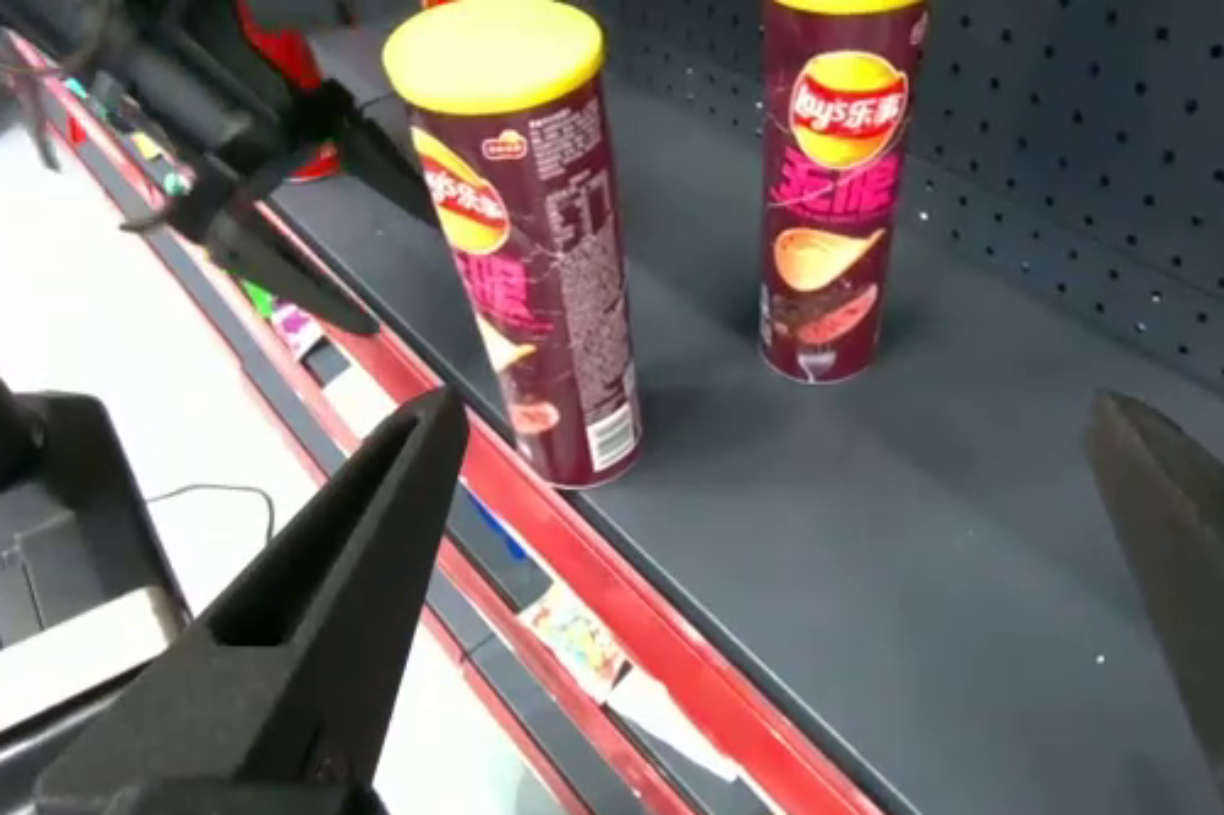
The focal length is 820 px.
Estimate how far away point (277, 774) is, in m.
0.07
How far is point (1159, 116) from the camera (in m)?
0.39
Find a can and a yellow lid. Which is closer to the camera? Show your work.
Can: pixel (845, 45), depth ≈ 30.4 cm
Yellow lid: pixel (485, 57), depth ≈ 25.7 cm
Comparison: 25.7 < 30.4
Answer: yellow lid
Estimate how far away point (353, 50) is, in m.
0.75
